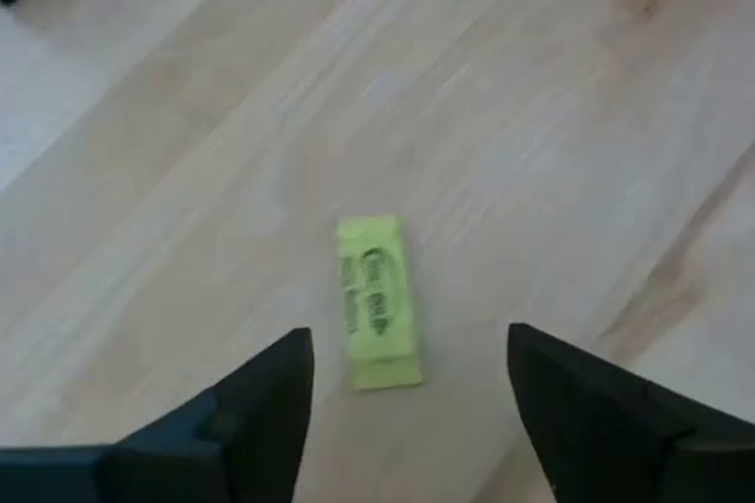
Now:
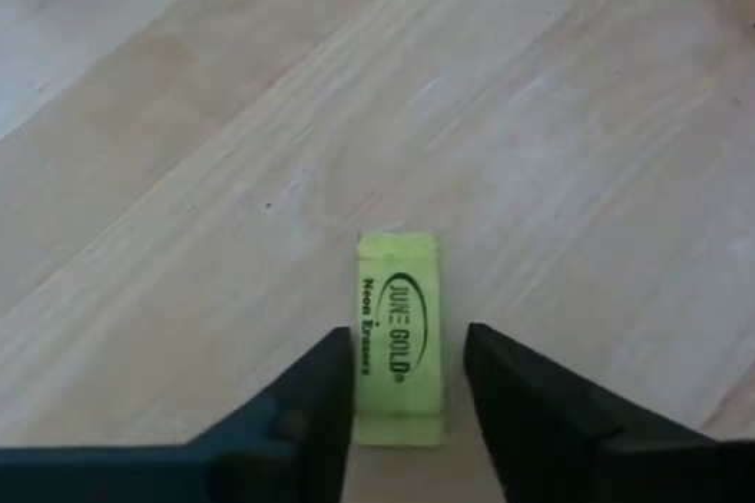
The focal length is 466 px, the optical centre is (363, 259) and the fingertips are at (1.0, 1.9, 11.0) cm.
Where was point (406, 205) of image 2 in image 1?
[358, 181]
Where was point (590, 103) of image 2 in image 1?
[507, 85]
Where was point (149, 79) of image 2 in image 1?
[153, 97]
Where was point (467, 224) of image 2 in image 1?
[407, 191]
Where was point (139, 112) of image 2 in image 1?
[145, 125]
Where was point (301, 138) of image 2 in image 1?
[272, 135]
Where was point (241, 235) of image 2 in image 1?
[227, 218]
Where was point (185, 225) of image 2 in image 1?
[182, 215]
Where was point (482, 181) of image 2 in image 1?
[417, 156]
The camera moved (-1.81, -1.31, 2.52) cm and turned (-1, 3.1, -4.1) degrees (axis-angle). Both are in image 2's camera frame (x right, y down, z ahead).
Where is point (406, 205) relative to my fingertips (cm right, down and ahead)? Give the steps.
Match in image 1: (358, 181)
Lens distortion: small
With the camera's turn undone = (358, 181) rotated by (1, -3.1, 4.1) degrees = (339, 171)
Shift in x = 339 - 406 = -67 px
Pixels from centre = 339 - 363 = -24 px
Depth = (focal length × move right - pixels from centre × move ahead) / shift = (466 × (-1.81) - (-24) × 2.52) / (-67) = (-843.46 - (-60.48)) / (-67) = -782.98 / (-67) = 11.7 cm
Right of the camera = (x - centre x) × depth / focal length = (406 - 363) × 11.7 / 466 = 1.1 cm
Down from the camera = (y - centre y) × depth / focal length = (205 - 259) × 11.7 / 466 = -1.4 cm
Offset = (right, down, depth) - fingertips = (1.1, -1.4, 11.7) - (1.0, 1.9, 11.0) = (0.1, -3.3, 0.7) cm
If I closed now, would that point be between the fingertips? no
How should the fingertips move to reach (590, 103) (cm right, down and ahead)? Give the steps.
Match in image 1: (507, 85)
Lens distortion: small
With the camera's turn undone = (507, 85) rotated by (1, -3.1, 4.1) degrees = (493, 88)
Shift in x = 493 - 590 = -97 px
Pixels from centre = 493 - 363 = 130 px
Depth = (focal length × move right - pixels from centre × move ahead) / shift = (466 × (-1.81) - 130 × 2.52) / (-97) = (-843.46 - 327.6) / (-97) = -1171.06 / (-97) = 12.1 cm
Right of the camera = (x - centre x) × depth / focal length = (590 - 363) × 12.1 / 466 = 5.9 cm
Down from the camera = (y - centre y) × depth / focal length = (103 - 259) × 12.1 / 466 = -4.1 cm
Offset = (right, down, depth) - fingertips = (5.9, -4.1, 12.1) - (1.0, 1.9, 11.0) = (4.9, -6.0, 1.1) cm
If I closed now, would that point be between the fingertips? no
